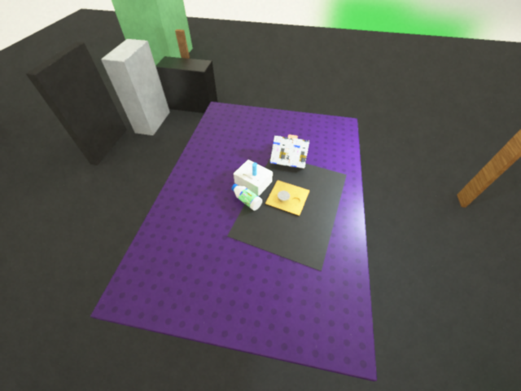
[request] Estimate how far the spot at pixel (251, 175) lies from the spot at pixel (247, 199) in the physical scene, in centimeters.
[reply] 11.4 cm.
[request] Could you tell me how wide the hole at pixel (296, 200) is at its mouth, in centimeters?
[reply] 3.3 cm.
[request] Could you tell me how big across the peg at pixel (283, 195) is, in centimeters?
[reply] 5.0 cm.
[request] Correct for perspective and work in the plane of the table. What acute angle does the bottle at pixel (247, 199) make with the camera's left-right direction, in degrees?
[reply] 43 deg.
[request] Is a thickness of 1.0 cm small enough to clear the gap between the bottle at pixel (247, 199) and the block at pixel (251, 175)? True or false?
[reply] True.
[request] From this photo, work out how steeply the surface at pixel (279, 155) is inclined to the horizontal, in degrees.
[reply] 41 deg.
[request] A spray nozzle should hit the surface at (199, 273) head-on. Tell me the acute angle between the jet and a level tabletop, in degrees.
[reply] 90 deg.
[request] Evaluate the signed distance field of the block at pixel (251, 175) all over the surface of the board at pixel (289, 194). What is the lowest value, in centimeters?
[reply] 2.2 cm.
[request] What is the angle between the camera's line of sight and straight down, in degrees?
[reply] 39 deg.
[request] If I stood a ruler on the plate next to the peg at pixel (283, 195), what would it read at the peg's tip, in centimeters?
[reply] 1.5 cm.
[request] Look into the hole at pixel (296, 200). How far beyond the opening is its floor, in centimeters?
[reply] 0.5 cm.
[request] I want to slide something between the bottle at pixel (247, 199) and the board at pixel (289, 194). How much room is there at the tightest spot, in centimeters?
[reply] 1.7 cm.
